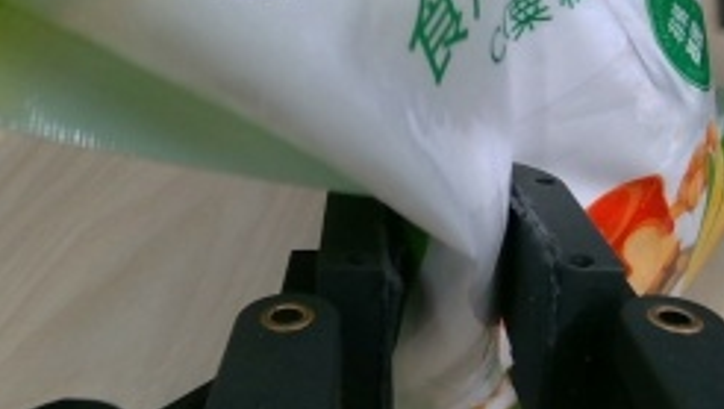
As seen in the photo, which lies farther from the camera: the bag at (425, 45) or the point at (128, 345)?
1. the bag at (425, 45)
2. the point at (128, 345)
2
